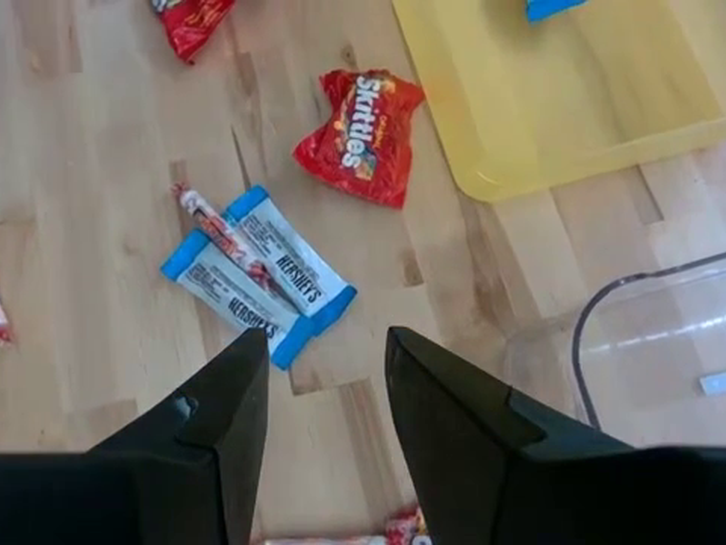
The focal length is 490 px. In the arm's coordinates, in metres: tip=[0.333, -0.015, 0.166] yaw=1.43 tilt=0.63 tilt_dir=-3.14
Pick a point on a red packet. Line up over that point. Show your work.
Red packet: at (353, 153)
Where the gripper would land: (345, 383)
Offset right in the image: about 0.009 m
Offset up in the image: about 0.130 m
Image right, in the arm's axes = (cos(yaw), sin(yaw)) = (cos(1.43), sin(1.43)) = (0.140, 0.990)
Image up, in the arm's axes = (-sin(yaw), cos(yaw)) = (-0.990, 0.140)
Move = offset right * image right + offset up * image up = 0.009 * (0.140, 0.990) + 0.130 * (-0.990, 0.140) = (-0.127, 0.027) m
Goal = tip + move = (0.333, -0.015) + (-0.127, 0.027) = (0.206, 0.012) m
Length of the move = sqrt((-0.127)^2 + 0.027^2) = 0.130 m
Lined up already (within 0.02 m)? 0.130 >= 0.02, so no
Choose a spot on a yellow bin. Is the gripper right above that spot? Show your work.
Yellow bin: at (578, 96)
Where the gripper would land: (345, 383)
Offset right in the image: about 0.148 m
Offset up in the image: about 0.172 m
Image right, in the arm's axes = (cos(yaw), sin(yaw)) = (cos(1.43), sin(1.43)) = (0.140, 0.990)
Image up, in the arm's axes = (-sin(yaw), cos(yaw)) = (-0.990, 0.140)
Move = offset right * image right + offset up * image up = 0.148 * (0.140, 0.990) + 0.172 * (-0.990, 0.140) = (-0.150, 0.171) m
Goal = tip + move = (0.333, -0.015) + (-0.150, 0.171) = (0.183, 0.156) m
Length of the move = sqrt((-0.150)^2 + 0.171^2) = 0.227 m
Lined up (within 0.02 m)? 0.227 >= 0.02, so no
